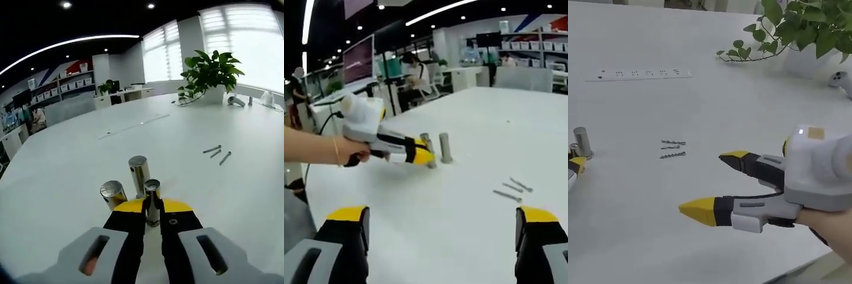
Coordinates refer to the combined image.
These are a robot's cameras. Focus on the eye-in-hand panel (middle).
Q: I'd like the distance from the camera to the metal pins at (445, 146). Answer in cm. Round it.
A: 35 centimeters.
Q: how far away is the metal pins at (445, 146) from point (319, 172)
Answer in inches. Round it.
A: 14 inches
